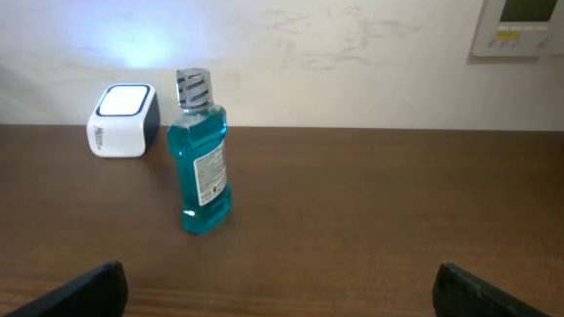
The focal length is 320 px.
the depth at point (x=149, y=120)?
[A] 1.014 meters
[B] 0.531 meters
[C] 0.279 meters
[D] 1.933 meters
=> [B] 0.531 meters
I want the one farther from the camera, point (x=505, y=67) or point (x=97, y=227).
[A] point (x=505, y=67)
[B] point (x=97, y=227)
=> [A] point (x=505, y=67)
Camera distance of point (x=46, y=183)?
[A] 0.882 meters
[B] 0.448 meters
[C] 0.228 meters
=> [B] 0.448 meters
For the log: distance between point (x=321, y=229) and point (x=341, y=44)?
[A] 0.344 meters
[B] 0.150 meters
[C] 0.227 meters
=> [A] 0.344 meters
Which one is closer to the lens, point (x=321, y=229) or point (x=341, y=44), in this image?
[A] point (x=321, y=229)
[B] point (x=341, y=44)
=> [A] point (x=321, y=229)
